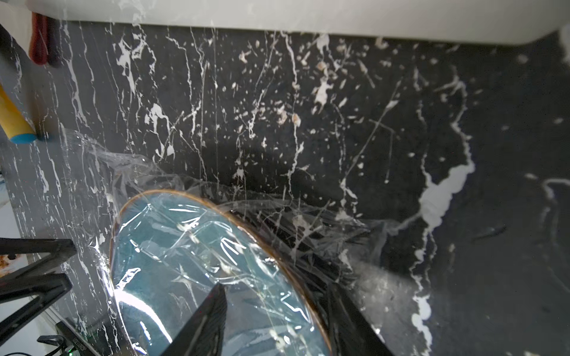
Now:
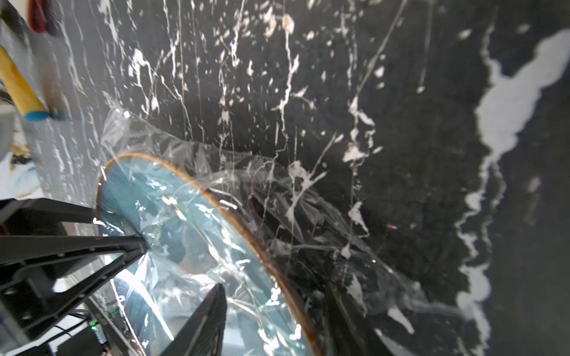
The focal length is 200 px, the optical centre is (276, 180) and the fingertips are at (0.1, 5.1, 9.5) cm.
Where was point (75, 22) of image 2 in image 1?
[86, 64]
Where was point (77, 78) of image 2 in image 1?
[81, 111]
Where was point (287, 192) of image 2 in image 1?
[291, 237]
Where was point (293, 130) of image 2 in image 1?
[298, 193]
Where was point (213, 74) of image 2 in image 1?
[230, 139]
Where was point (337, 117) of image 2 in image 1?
[331, 189]
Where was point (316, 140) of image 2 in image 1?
[315, 202]
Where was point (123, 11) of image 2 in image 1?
[145, 71]
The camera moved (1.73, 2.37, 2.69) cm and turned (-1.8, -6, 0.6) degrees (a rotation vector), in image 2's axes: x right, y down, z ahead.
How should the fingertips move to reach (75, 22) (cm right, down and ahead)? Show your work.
Match in image 1: (86, 64)
Lens distortion: small
Without the rotation = (86, 64) rotated by (1.8, 6, -0.6) degrees = (118, 68)
Disparity in y = 68 - 22 = 46 px
Pixels from centre = 68 - 180 = -112 px
Depth = (focal length * move down - pixels from centre * move ahead) / disparity = (200 * 2.37 - (-112) * 2.69) / 46 = (474 - (-301.28)) / 46 = 775.28 / 46 = 16.9 cm
Right of the camera: about -17.0 cm
Down from the camera: about -12.6 cm
Offset = (right, down, depth) - fingertips = (-17.0, -12.6, 16.9) - (0.1, 5.1, 9.5) = (-17.1, -17.7, 7.4) cm
Between the fingers? no
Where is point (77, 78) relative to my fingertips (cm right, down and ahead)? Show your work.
Match in image 1: (81, 111)
Lens distortion: small
Without the rotation = (81, 111) rotated by (1.8, 6, -0.6) degrees = (116, 112)
Disparity in x = 116 - 77 = 39 px
Pixels from centre = 116 - 276 = -160 px
Depth = (focal length * move right - pixels from centre * move ahead) / disparity = (200 * 1.73 - (-160) * 2.69) / 39 = (346 - (-430.4)) / 39 = 776.4 / 39 = 19.9 cm
Right of the camera: about -19.9 cm
Down from the camera: about -9.6 cm
Offset = (right, down, depth) - fingertips = (-19.9, -9.6, 19.9) - (0.1, 5.1, 9.5) = (-20.0, -14.7, 10.4) cm
Between the fingers? no
